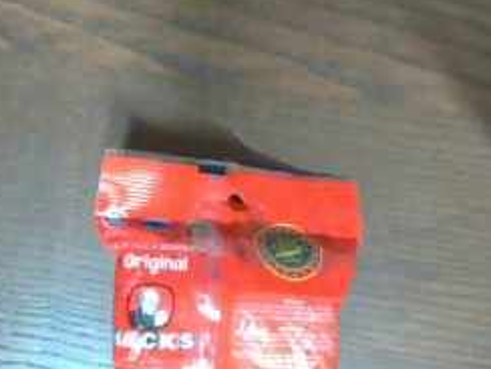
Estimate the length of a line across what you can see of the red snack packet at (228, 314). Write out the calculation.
Real size ≈ 8.6 cm
Edges: (115, 302), (337, 327)
Apparent size = √((337 - 115)² + (327 - 302)²) = 223 px
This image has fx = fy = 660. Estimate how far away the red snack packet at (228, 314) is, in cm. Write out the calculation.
Distance from the camera = focal length × real size / apparent size = 660 × 8.6 / 223 = 25.5 cm
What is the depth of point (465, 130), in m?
0.304
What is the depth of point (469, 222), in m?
0.297
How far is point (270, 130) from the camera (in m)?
0.297
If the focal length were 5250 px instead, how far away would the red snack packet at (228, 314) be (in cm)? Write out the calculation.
Distance from the camera = focal length × real size / apparent size = 5250 × 8.6 / 223 = 202.5 cm
